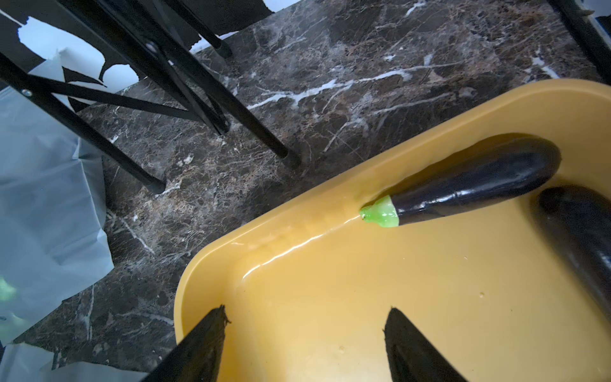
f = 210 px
### Is the gripper's right side, from the camera's view, the side facing the dark purple eggplant located at (469, 183)?
A: no B: yes
B

### Want the dark purple eggplant located at (469, 183) closer to the image centre? Push it from which side, right or left?
A: left B: right
B

